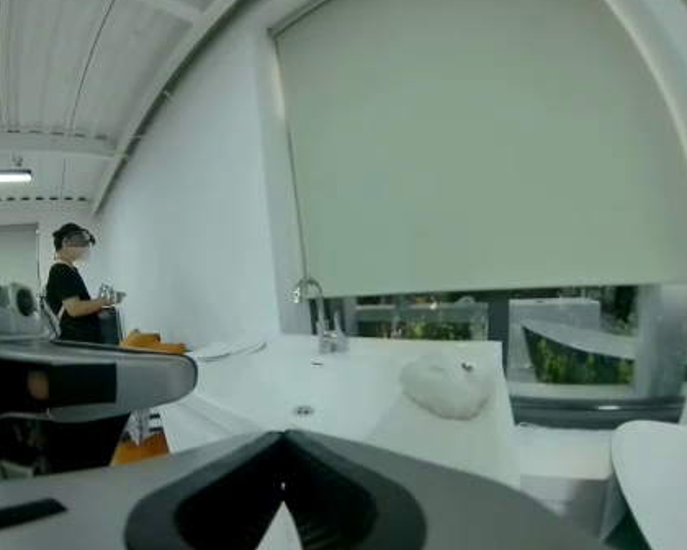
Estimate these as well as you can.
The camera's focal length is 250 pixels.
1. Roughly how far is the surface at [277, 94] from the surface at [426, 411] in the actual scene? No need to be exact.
147 cm
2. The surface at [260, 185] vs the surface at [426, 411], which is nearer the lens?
The surface at [426, 411]
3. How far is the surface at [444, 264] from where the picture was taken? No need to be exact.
86 cm
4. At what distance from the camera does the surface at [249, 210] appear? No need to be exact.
105 cm
